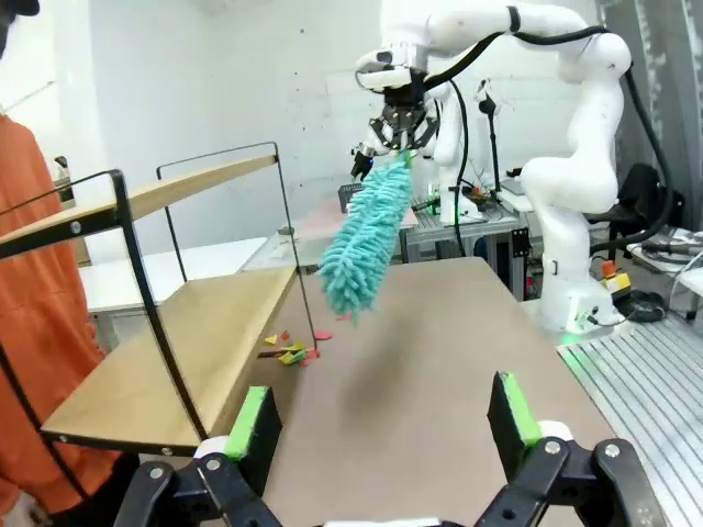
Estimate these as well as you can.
Say the depth of the shelf seen at column 187, row 329. Use a full sentence. In this image, the depth of the shelf seen at column 187, row 329 is roughly 0.454 m.
How much distance separates the camera from pixel column 510, row 441? Use a full sentence. From the viewpoint of this photo, pixel column 510, row 441 is 0.107 m away.
How far is pixel column 355, row 397 from where the picture was taken? Answer in a sentence. The camera's distance to pixel column 355, row 397 comes out to 0.548 m.
Compared with pixel column 452, row 158, is pixel column 601, row 458 farther from the camera? no
Give the depth of pixel column 311, row 258 relative to the camera. Use a full sentence. The estimated depth of pixel column 311, row 258 from the camera is 2.077 m.
